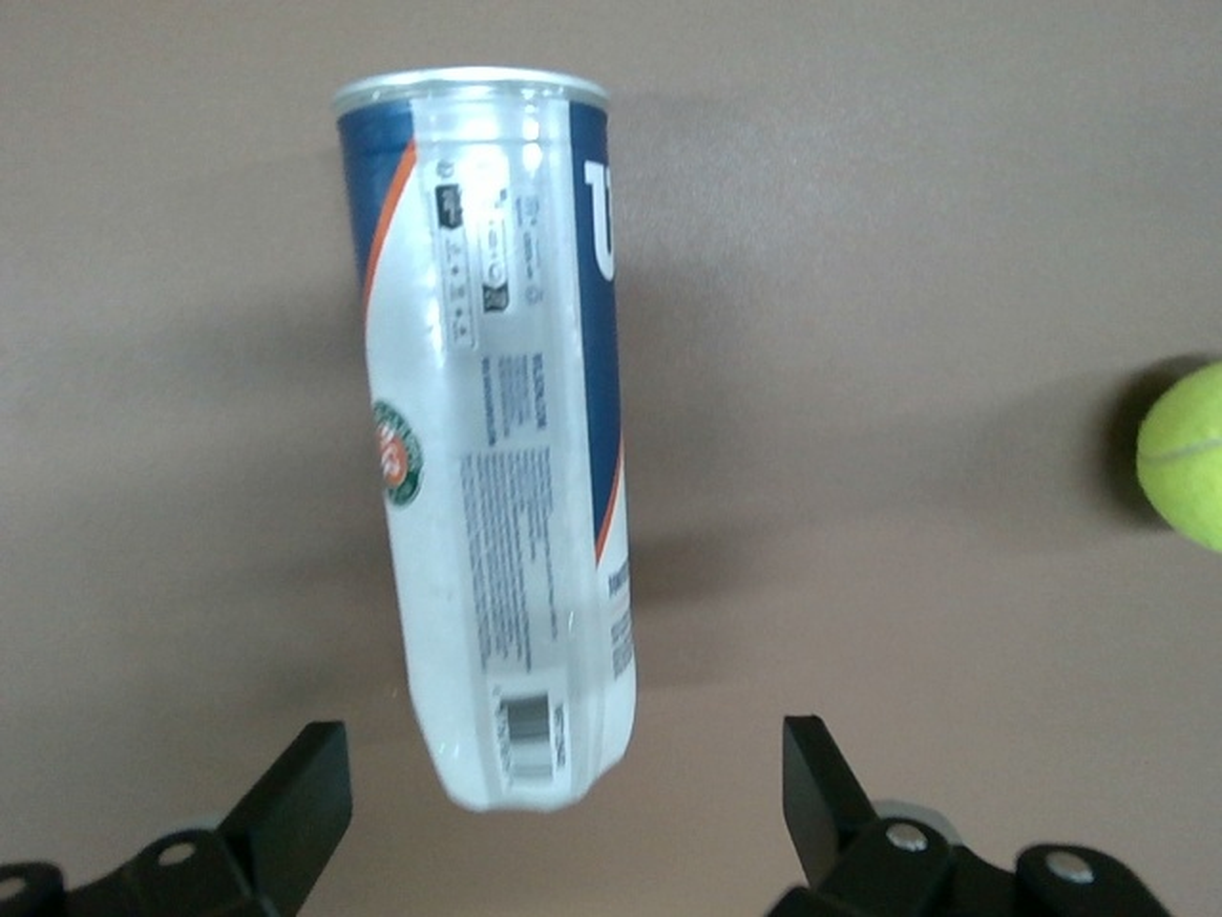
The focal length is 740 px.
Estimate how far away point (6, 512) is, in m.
0.271
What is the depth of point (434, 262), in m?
0.184
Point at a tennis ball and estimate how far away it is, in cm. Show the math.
Pixel: (1180, 428)
Edges: (1179, 383), (1179, 530)
Size in pixels = 530 - 383 = 147 px
Actual size: about 4.9 cm
Distance = focal length * actual size / size in pixels = 740 * 4.9 / 147 = 24.7 cm
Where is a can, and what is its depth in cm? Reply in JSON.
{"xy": [478, 172], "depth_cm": 17.9}
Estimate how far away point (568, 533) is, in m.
0.207
